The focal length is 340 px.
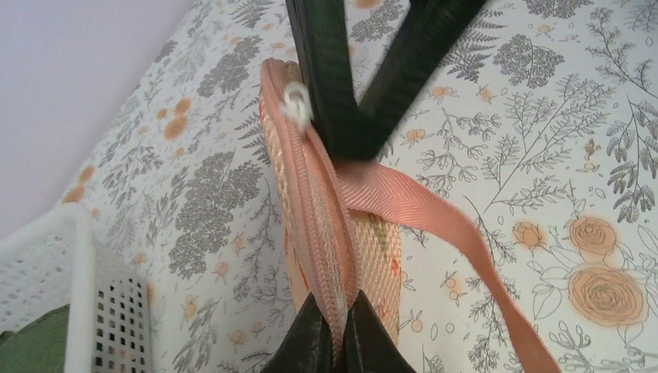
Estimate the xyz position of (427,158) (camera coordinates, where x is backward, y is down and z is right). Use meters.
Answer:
(-0.309, -0.024, 0.090)

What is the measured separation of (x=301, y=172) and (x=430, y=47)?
0.046 m

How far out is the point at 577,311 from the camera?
21.4 centimetres

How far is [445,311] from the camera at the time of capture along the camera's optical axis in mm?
241

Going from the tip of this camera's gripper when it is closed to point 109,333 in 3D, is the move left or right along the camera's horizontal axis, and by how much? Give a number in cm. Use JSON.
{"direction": "left", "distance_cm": 17.1}

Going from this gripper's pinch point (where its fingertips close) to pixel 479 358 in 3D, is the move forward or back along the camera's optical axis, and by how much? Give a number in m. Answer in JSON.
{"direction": "forward", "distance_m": 0.125}

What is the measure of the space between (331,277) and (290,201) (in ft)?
0.069

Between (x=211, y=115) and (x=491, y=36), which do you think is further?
(x=211, y=115)

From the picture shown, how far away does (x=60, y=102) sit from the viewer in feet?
1.601

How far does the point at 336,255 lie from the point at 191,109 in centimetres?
46.5

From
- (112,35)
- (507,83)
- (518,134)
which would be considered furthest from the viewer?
(112,35)

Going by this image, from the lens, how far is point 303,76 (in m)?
0.092

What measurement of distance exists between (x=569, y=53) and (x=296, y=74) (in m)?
0.330

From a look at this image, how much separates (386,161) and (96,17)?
523 mm

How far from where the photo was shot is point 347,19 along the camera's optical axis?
45.9 centimetres

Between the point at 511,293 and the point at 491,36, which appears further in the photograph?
the point at 491,36

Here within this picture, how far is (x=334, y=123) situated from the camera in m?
0.090

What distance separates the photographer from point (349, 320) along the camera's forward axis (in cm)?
7.2

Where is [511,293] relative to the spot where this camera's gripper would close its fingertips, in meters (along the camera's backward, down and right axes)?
(-0.136, 0.040, 0.124)

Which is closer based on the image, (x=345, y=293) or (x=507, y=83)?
(x=345, y=293)

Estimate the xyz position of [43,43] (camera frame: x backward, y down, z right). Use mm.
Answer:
(-464, -197, -400)

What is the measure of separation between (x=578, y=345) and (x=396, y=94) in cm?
21.7

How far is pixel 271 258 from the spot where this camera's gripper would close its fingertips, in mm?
228

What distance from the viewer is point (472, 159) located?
0.959ft

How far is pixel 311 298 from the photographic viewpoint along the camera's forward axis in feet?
0.272

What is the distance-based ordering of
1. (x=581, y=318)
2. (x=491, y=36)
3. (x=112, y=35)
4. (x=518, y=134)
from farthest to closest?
(x=112, y=35) > (x=491, y=36) > (x=518, y=134) > (x=581, y=318)

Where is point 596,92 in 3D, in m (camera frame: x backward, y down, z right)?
(-0.283, -0.079, 0.227)
